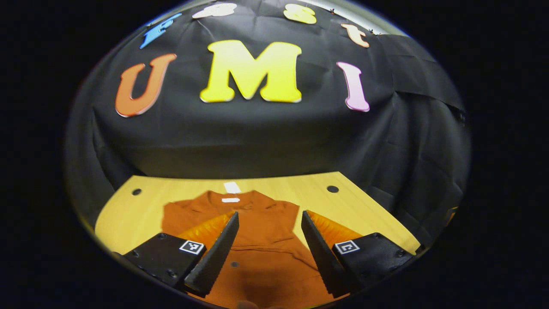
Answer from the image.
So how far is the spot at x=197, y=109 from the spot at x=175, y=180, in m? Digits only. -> 0.369
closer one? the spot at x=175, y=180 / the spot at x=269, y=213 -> spot at x=269, y=213
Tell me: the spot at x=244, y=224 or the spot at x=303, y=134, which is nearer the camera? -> spot at x=244, y=224
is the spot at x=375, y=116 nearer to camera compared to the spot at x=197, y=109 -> no
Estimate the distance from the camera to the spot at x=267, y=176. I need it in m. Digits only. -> 0.596
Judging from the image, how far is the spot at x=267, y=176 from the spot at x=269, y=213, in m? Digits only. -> 0.221
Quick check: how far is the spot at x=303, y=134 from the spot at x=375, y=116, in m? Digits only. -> 0.475
